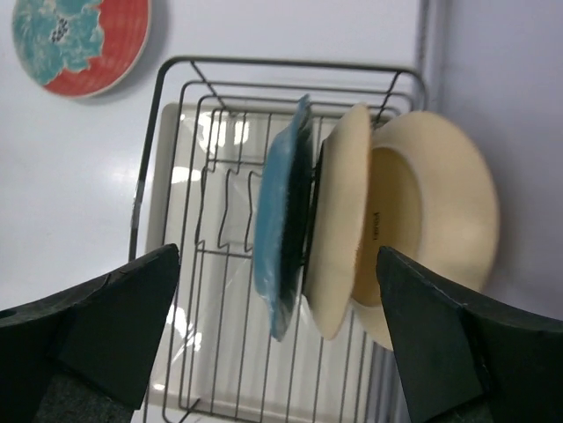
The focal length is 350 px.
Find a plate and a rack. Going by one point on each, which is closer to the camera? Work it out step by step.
Plate: at (288, 167), depth ≈ 21.9 cm
Rack: at (220, 366), depth ≈ 42.5 cm
Comparison: 21.9 < 42.5
Closer to the camera: plate
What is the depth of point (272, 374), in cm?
41.0
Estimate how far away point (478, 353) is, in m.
0.068
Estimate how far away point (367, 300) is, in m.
0.282
